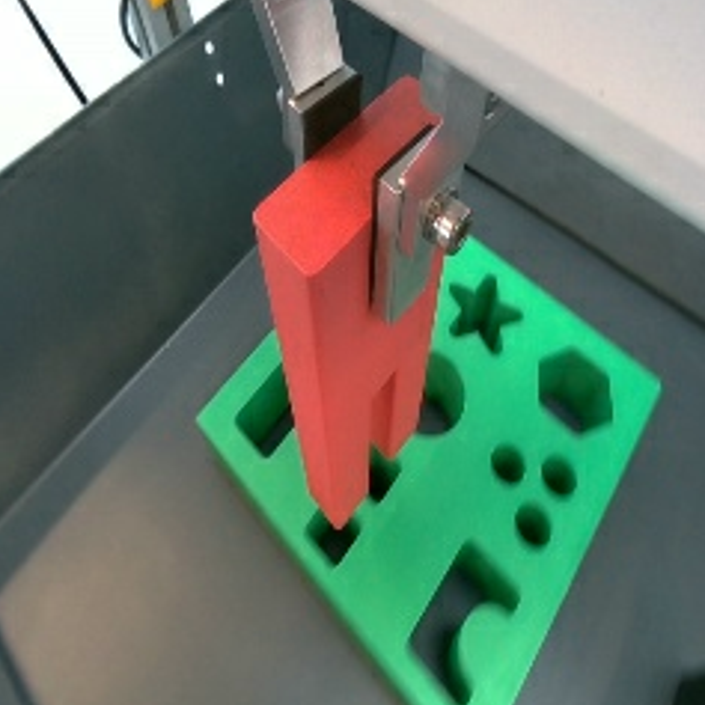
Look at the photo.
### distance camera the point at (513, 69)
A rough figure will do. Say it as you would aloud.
Seventy-one millimetres.

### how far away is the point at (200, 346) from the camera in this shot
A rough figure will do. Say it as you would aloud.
Four hundred two millimetres.

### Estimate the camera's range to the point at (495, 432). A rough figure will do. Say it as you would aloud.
Three hundred eleven millimetres.

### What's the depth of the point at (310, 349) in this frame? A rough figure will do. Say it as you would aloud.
One hundred thirty-seven millimetres.

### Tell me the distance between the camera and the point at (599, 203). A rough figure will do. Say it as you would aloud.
Four hundred twenty-eight millimetres.

